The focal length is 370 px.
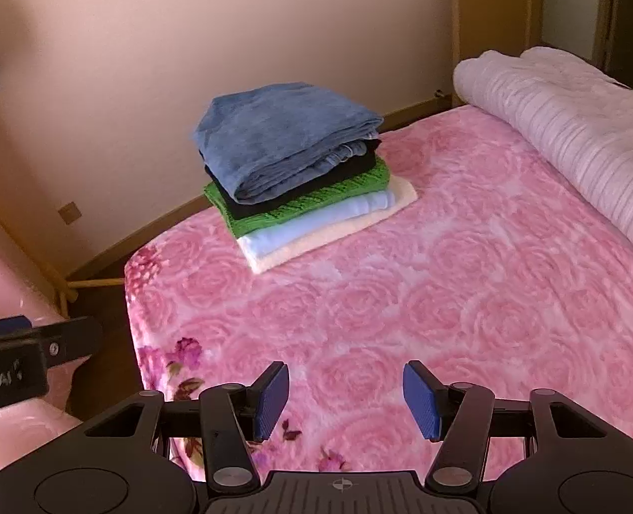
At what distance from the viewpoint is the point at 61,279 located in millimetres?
1219

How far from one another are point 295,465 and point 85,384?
115.5 centimetres

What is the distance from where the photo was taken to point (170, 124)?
1373mm

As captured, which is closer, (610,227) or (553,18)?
(610,227)

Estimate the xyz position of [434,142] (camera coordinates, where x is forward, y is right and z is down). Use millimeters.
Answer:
(809, 268, -268)

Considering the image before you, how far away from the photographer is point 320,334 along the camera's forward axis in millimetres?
549

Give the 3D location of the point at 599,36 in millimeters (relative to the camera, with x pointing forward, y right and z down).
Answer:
(2019, 2253, -1875)

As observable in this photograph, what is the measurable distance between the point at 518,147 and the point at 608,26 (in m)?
2.793

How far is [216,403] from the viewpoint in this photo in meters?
0.085

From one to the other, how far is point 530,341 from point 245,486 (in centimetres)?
54.8

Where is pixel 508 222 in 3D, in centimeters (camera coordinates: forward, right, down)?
(63.9, 35.8, -7.0)

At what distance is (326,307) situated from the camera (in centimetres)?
57.9

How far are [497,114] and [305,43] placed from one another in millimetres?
960

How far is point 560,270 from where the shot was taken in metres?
0.552

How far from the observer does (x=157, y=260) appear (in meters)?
0.695

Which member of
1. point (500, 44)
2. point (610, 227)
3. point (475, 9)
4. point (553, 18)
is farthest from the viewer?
point (553, 18)

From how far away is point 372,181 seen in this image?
0.616 meters

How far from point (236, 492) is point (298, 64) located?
1662 mm

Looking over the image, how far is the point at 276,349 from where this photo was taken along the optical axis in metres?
0.541

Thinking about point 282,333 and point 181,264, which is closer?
point 282,333

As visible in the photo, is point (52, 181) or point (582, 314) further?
point (52, 181)

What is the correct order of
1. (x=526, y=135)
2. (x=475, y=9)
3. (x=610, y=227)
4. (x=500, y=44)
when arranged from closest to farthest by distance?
(x=610, y=227) < (x=526, y=135) < (x=475, y=9) < (x=500, y=44)

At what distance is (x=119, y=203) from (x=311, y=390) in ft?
4.439
